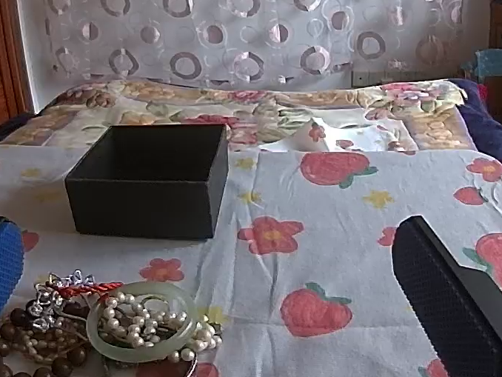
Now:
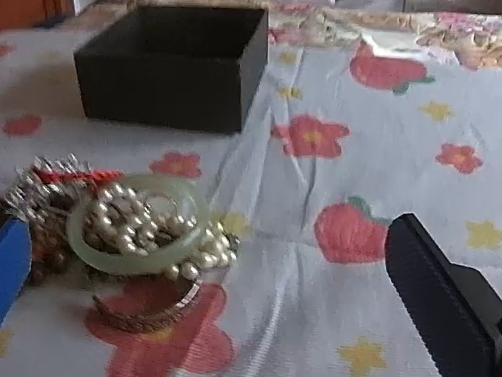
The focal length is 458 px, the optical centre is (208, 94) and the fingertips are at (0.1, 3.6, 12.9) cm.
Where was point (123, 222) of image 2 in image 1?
[129, 322]
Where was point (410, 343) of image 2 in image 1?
out of view
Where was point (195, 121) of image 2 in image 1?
[173, 231]
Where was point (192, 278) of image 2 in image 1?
[190, 360]
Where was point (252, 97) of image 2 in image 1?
[218, 206]
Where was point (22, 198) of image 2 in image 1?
[42, 308]
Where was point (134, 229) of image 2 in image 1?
[139, 327]
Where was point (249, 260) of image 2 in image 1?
[231, 341]
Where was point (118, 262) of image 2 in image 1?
[131, 353]
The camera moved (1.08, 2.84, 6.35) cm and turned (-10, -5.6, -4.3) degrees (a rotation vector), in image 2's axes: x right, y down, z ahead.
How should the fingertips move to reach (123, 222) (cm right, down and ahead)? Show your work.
Match in image 1: (129, 322)
Lens distortion: too large to triangulate
Depth by eye: about 22.3 cm
Right of the camera: about -4.3 cm
Down from the camera: about 6.5 cm
Offset = (right, down, depth) - fingertips = (-4.3, 6.5, 22.3) - (0.1, 3.6, 12.9) = (-4.4, 2.9, 9.4) cm
Between the fingers? no
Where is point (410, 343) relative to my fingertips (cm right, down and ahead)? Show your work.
Match in image 1: out of view, so can't triangulate
Depth by eye: about 16.6 cm
Right of the camera: about 8.9 cm
Down from the camera: about 11.0 cm
Offset = (right, down, depth) - fingertips = (8.9, 11.0, 16.6) - (0.1, 3.6, 12.9) = (8.8, 7.4, 3.7) cm
Between the fingers? no
